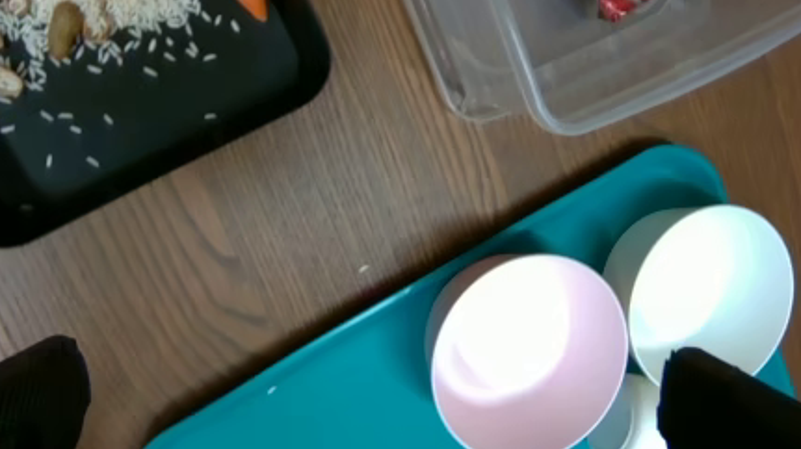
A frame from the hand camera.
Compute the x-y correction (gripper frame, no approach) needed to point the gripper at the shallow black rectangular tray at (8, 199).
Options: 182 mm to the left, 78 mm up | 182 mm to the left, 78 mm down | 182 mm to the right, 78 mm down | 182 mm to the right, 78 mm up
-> 182 mm to the left, 78 mm down
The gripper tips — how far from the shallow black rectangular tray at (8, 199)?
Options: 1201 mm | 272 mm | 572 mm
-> 272 mm
